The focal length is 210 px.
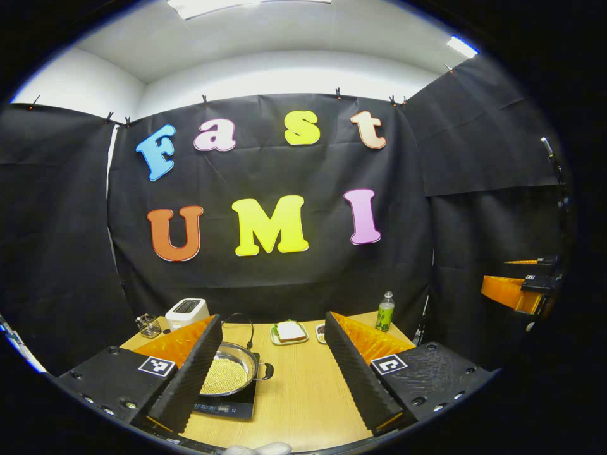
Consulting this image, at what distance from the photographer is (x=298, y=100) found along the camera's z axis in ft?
3.045

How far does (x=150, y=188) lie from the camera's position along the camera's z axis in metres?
0.777

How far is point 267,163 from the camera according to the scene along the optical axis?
89.5cm

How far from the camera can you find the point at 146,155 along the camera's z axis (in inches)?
30.13

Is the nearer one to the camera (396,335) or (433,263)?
(396,335)

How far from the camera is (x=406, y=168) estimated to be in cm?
95.7

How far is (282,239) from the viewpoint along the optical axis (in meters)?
0.894

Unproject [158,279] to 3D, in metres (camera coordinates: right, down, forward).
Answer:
(-0.699, 0.293, 0.769)

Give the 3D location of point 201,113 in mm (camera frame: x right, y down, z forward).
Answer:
(-533, -725, 839)

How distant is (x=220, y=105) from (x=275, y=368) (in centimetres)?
138.4

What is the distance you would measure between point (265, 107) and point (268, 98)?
88mm

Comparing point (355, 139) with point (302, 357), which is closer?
point (302, 357)

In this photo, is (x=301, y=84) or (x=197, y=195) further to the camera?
(x=301, y=84)

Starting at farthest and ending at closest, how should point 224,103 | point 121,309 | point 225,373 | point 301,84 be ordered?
point 301,84 → point 224,103 → point 121,309 → point 225,373

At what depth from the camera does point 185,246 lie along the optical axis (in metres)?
0.818

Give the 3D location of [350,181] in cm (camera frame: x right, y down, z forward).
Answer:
(23.3, -25.4, 94.2)

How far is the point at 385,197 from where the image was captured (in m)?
0.939

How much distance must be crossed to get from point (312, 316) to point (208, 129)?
1202 mm

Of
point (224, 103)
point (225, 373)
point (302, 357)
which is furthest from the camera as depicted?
point (224, 103)

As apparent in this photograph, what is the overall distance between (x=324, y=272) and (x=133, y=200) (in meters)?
1.049

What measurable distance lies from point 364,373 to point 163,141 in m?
1.208

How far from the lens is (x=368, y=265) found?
0.933 meters

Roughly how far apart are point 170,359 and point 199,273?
0.879 m
